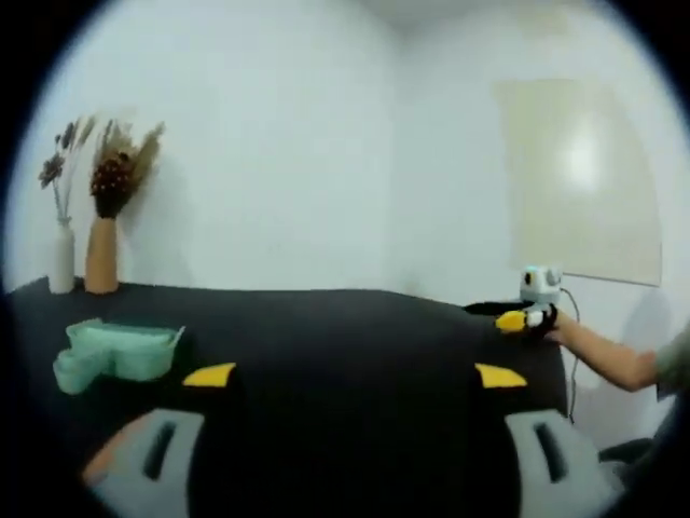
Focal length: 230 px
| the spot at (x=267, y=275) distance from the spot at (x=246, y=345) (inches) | 16.0 |
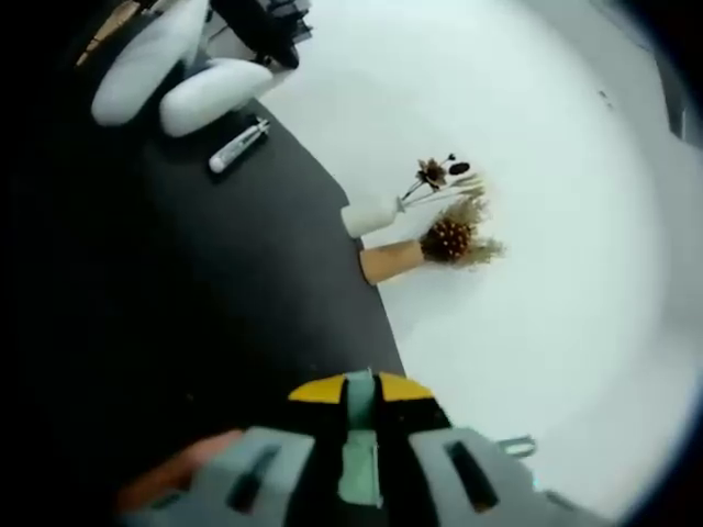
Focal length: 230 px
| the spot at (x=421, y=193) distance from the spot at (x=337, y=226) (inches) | 13.0 |
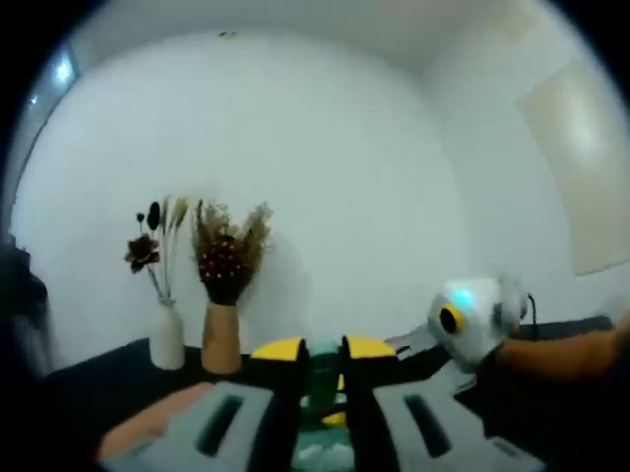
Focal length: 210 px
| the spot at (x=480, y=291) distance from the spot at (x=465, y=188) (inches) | 38.1 |
